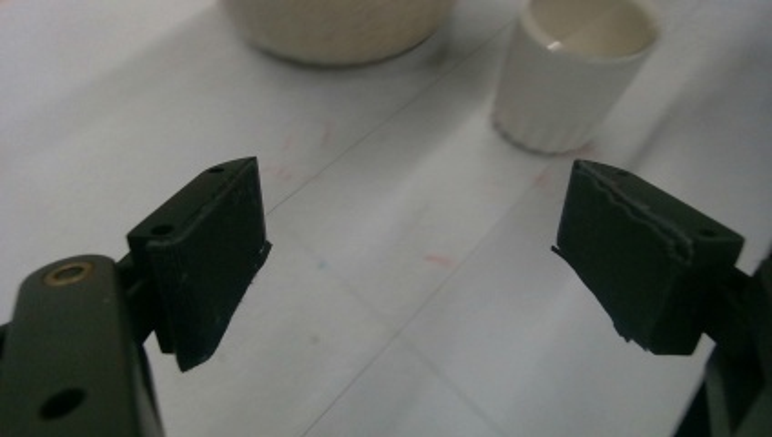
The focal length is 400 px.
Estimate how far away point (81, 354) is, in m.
0.053
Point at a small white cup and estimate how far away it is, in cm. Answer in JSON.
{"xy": [583, 40], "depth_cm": 21.4}
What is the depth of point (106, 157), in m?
0.224
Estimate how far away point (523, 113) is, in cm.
20.6
